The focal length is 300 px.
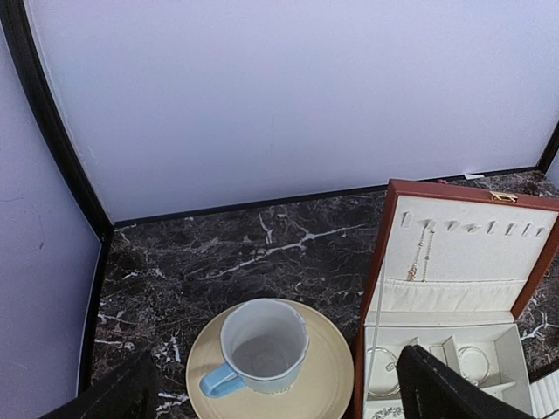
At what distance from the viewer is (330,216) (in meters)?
0.53

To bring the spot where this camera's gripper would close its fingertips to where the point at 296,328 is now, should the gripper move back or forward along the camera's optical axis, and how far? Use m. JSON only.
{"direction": "forward", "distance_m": 0.187}

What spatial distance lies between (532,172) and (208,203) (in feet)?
2.84

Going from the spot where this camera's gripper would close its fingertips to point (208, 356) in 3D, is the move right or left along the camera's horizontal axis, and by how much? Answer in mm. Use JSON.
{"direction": "left", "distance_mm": 81}

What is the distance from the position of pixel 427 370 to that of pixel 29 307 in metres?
0.43

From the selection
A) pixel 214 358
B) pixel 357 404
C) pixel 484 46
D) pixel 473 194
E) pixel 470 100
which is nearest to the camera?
pixel 473 194

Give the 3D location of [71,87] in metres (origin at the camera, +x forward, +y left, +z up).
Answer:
(0.359, 0.306, 0.187)

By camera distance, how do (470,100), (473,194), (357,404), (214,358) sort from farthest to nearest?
1. (470,100)
2. (214,358)
3. (357,404)
4. (473,194)

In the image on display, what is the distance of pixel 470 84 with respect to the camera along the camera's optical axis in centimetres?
46.1

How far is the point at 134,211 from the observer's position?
21.47 inches

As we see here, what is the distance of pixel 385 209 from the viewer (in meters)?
0.27

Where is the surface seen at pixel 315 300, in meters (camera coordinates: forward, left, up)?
(0.410, -0.062, -0.128)

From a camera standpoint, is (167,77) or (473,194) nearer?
(473,194)

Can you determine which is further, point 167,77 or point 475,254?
point 167,77

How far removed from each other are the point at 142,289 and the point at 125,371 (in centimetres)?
39.4

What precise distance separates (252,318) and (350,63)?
387 mm

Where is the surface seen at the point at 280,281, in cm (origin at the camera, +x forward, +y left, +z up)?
(43.6, -1.3, -10.5)

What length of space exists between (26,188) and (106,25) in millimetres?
253

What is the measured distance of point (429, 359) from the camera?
0.08 m

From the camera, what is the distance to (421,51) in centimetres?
41.0

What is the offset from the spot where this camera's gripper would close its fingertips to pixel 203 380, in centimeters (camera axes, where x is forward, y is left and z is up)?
(14.7, 6.6, -10.1)

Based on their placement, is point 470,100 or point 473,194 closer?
point 473,194

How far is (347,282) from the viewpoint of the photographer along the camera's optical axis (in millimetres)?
429

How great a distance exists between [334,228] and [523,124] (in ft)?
1.91

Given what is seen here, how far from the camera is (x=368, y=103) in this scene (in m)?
0.47

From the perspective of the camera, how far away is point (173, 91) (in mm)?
404

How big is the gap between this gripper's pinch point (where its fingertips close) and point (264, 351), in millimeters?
269
